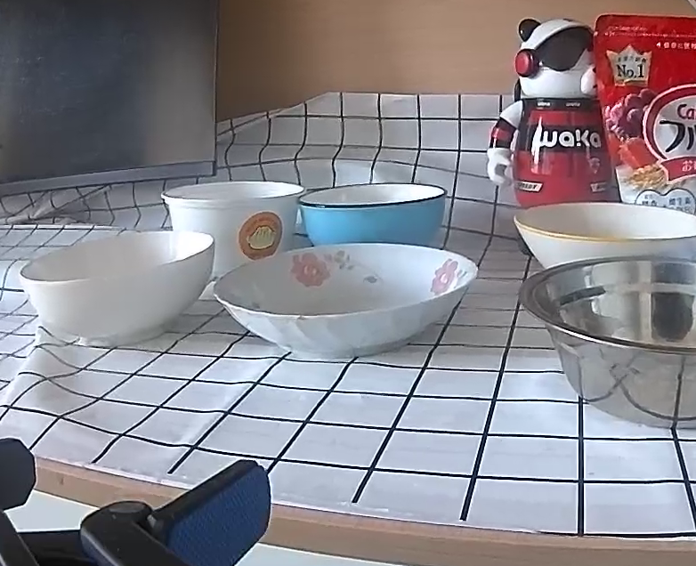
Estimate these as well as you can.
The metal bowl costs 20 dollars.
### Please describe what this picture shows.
Several bowls and a white tub stand on a checked cloth, with a panda figure and a red bag behind them and part of a gripper in the foreground.

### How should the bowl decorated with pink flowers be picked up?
Gently, by its rim

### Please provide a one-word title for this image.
Bowls

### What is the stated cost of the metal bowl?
20 dollars

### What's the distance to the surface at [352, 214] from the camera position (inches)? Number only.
22.0

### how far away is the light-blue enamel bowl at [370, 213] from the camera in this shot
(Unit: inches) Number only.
21.8

